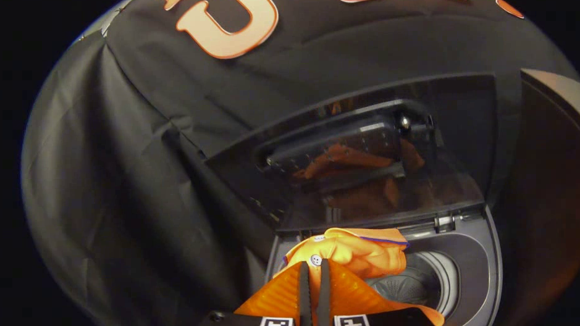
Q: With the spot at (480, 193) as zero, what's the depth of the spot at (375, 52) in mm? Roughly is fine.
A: 204 mm
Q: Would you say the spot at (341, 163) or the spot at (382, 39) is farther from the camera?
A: the spot at (382, 39)
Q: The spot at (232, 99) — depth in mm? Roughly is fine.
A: 632 mm
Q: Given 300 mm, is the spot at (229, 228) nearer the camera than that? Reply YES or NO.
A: NO
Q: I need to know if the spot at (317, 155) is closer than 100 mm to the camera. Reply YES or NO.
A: NO
